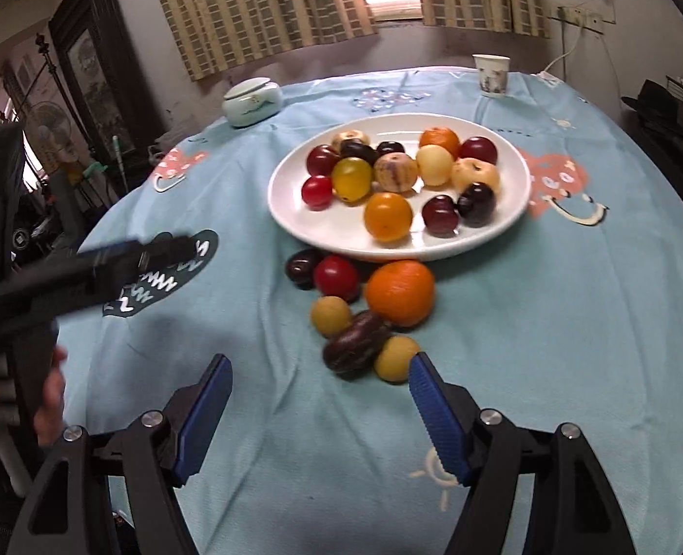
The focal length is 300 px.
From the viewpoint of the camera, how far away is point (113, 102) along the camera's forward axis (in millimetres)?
1064

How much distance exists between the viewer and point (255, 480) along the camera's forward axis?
0.138m

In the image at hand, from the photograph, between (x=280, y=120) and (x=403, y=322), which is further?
(x=280, y=120)

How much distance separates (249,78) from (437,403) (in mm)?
1502

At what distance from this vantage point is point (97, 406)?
0.181m

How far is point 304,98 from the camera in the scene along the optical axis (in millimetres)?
595

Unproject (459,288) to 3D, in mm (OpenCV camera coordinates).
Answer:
(84, 8, 201)

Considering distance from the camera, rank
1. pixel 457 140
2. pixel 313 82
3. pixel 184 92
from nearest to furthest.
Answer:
pixel 457 140, pixel 313 82, pixel 184 92

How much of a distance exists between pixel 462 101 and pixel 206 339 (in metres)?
0.532

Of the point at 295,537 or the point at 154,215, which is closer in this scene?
the point at 295,537

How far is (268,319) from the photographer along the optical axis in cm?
21.4

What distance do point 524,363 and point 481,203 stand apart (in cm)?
12.2

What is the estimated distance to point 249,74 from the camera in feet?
3.668

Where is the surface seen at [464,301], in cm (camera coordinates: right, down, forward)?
(8.5, 1.6, 19.4)

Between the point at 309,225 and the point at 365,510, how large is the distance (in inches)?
9.00

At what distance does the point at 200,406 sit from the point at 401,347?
11.2 cm

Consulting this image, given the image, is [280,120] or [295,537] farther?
[280,120]

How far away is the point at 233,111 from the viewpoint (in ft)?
1.753

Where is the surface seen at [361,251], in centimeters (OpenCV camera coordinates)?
(1.3, -1.7, 19.6)

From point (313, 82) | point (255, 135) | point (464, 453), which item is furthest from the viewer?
point (313, 82)

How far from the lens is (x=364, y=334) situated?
15.8cm

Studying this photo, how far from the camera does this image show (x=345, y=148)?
0.916 feet

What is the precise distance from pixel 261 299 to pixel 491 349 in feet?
0.563
